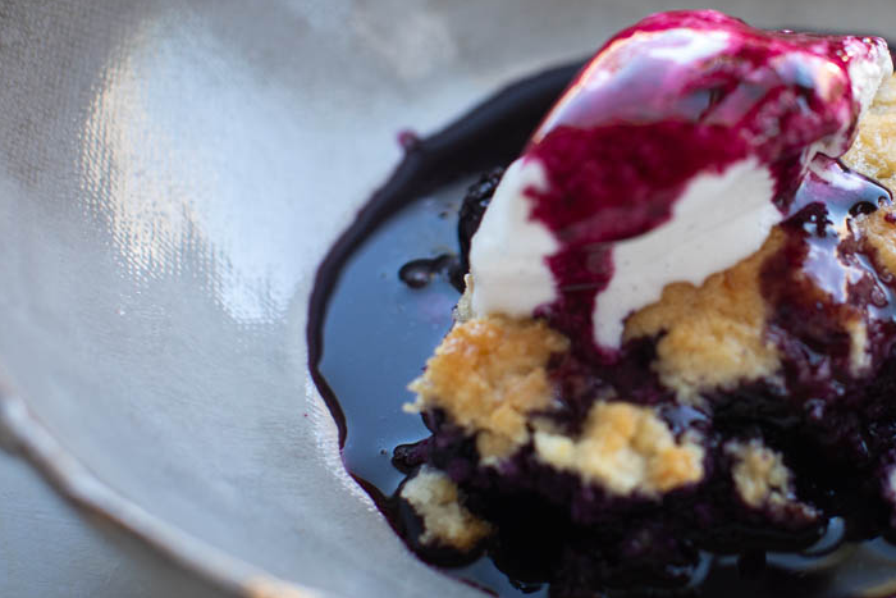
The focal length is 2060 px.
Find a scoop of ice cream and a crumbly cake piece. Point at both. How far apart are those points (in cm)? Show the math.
Scoop of ice cream: pixel (664, 165), depth ≈ 24.7 cm
Crumbly cake piece: pixel (790, 347), depth ≈ 25.1 cm
Difference across the image ≈ 2.7 cm
Depth difference = 25.1 - 24.7 = 0.4 cm
Total distance = sqrt(difference across the image^2 + depth difference^2) = sqrt(2.7^2 + 0.4^2) = 2.7 cm
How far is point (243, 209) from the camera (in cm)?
29.7
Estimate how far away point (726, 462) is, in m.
0.249
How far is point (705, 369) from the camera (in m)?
0.250
